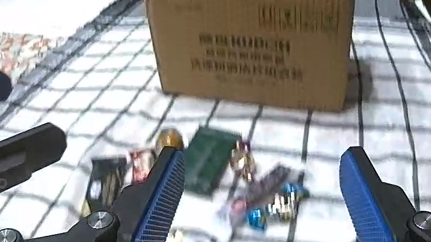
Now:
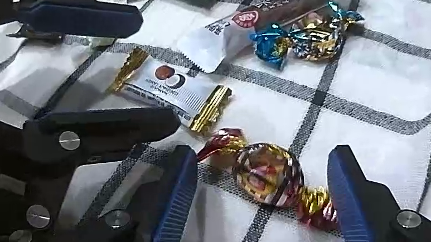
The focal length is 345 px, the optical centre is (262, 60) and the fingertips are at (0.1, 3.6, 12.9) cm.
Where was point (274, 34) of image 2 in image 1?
[257, 212]
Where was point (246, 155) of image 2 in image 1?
out of view
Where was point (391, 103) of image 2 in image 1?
[331, 237]
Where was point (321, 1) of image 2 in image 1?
[281, 183]
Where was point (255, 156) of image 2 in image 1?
out of view
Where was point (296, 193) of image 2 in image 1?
out of view
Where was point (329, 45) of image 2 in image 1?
[290, 213]
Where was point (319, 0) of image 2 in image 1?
[279, 182]
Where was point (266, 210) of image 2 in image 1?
out of view
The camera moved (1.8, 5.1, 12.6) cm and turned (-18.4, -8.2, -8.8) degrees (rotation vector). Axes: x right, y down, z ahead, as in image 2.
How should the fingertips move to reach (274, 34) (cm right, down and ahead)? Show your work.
In image 1: (257, 212)
Lens distortion: too large to triangulate
Estimated depth ≈ 16.7 cm
Right of the camera = (x - centre x) · depth / focal length = (274 - 262) · 16.7 / 345 = 0.6 cm
Down from the camera = (y - centre y) · depth / focal length = (34 - 60) · 16.7 / 345 = -1.3 cm
Offset = (right, down, depth) - fingertips = (0.6, -1.3, 16.7) - (0.1, 3.6, 12.9) = (0.5, -4.9, 3.8) cm
If I closed now, would that point be between the fingertips? no
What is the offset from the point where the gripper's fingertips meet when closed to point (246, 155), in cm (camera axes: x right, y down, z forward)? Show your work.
In image 1: out of view, so can't triangulate
Estimated depth ≈ 12.6 cm
Right of the camera = (x - centre x) · depth / focal length = (246 - 262) · 12.6 / 345 = -0.6 cm
Down from the camera = (y - centre y) · depth / focal length = (155 - 60) · 12.6 / 345 = 3.5 cm
Offset = (right, down, depth) - fingertips = (-0.6, 3.5, 12.6) - (0.1, 3.6, 12.9) = (-0.7, -0.1, -0.3) cm
If I closed now, would that point be between the fingertips? yes
